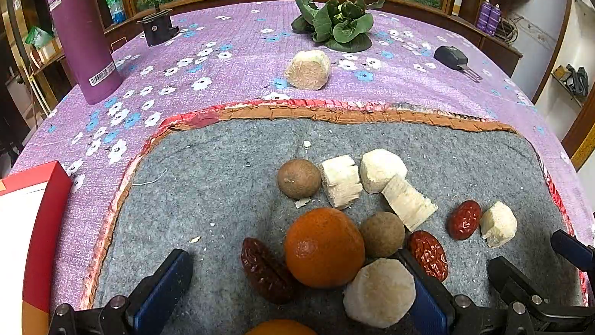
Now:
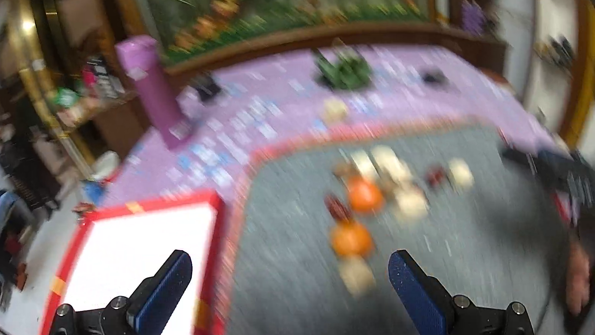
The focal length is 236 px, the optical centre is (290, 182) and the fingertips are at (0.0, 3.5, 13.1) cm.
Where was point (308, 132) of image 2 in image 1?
[258, 91]
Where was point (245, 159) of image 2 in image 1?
[155, 123]
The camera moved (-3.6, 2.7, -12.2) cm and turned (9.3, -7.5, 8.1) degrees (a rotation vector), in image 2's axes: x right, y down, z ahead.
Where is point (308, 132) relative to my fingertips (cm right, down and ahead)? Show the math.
Match in image 1: (258, 91)
Lens distortion: too large to triangulate
Depth by eye ≈ 32.9 cm
Right of the camera = (x − centre x) × depth ÷ focal length = (308 − 290) × 32.9 ÷ 236 = 2.5 cm
Down from the camera = (y − centre y) × depth ÷ focal length = (132 − 182) × 32.9 ÷ 236 = -7.0 cm
Offset = (right, down, depth) − fingertips = (2.5, -7.0, 32.9) − (0.0, 3.5, 13.1) = (2.5, -10.5, 19.8) cm
Would the fingertips close on that exact spot? no
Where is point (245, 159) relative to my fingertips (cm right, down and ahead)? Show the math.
Match in image 1: (155, 123)
Lens distortion: too large to triangulate
Depth by eye ≈ 32.0 cm
Right of the camera = (x − centre x) × depth ÷ focal length = (245 − 290) × 32.0 ÷ 236 = -6.1 cm
Down from the camera = (y − centre y) × depth ÷ focal length = (159 − 182) × 32.0 ÷ 236 = -3.1 cm
Offset = (right, down, depth) − fingertips = (-6.1, -3.1, 32.0) − (0.0, 3.5, 13.1) = (-6.1, -6.6, 18.9) cm
Would the fingertips close on that exact spot? no
